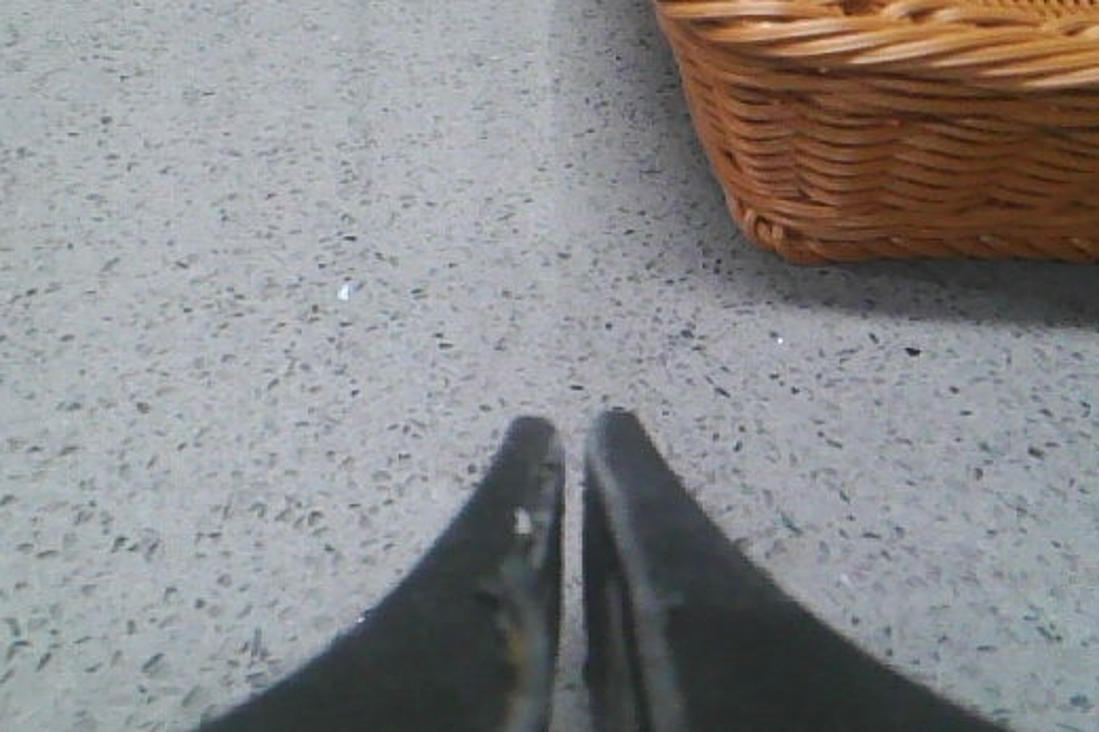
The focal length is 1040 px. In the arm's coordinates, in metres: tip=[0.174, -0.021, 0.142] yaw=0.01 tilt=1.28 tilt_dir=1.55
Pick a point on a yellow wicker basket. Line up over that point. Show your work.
Yellow wicker basket: pixel (948, 89)
Going straight down, the gripper lands at: (534, 707)
Error right in the image ≈ 0.061 m
Error up in the image ≈ 0.081 m
Image right, in the arm's axes = (cos(yaw), sin(yaw)) = (cos(0.01), sin(0.01)) = (1.000, 0.010)
Image up, in the arm's axes = (-sin(yaw), cos(yaw)) = (-0.010, 1.000)
Move = error right × image right + error up × image up = 0.061 × (1.000, 0.010) + 0.081 × (-0.010, 1.000) = (0.060, 0.082) m
Goal = tip + move = (0.174, -0.021) + (0.060, 0.082) = (0.234, 0.061) m
Length of the move = √(0.060² + 0.082²) = 0.102 m
Already lined up (within 0.02 m)? 0.102 ≥ 0.02, so no
